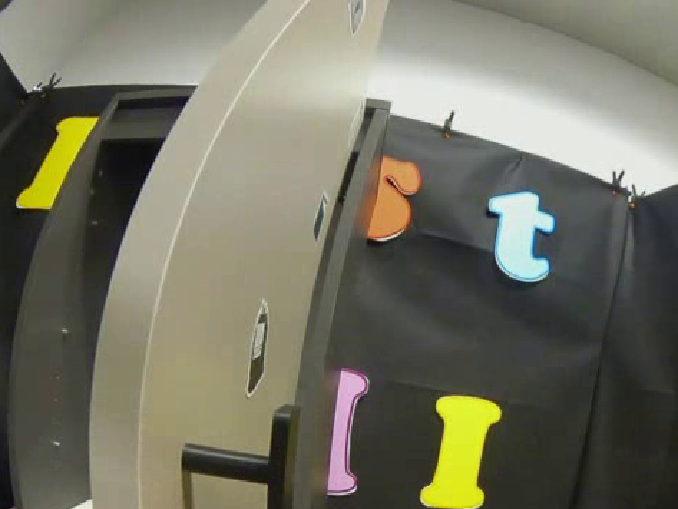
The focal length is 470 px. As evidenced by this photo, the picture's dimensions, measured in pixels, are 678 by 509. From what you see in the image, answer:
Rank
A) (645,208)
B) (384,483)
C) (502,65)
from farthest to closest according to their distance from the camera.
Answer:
(502,65), (645,208), (384,483)

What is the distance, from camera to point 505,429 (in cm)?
40.9

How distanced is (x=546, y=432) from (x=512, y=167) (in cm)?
35.3

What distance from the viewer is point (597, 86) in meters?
1.16

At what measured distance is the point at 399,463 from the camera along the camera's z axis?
395mm

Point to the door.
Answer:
(224,298)

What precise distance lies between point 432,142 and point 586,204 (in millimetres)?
210

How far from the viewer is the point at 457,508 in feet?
1.25

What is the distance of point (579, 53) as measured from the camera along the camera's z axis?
122.6cm

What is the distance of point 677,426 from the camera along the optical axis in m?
0.29

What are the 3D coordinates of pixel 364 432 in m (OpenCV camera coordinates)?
(0.018, 0.187, 0.405)

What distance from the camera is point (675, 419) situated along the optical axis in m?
0.30

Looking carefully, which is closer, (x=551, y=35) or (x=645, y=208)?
(x=645, y=208)

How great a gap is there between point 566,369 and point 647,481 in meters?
0.17

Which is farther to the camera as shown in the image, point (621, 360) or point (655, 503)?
point (621, 360)

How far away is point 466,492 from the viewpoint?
1.264ft

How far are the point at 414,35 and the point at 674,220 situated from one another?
39.30 inches

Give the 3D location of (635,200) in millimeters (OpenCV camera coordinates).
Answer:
(377, -103, 517)
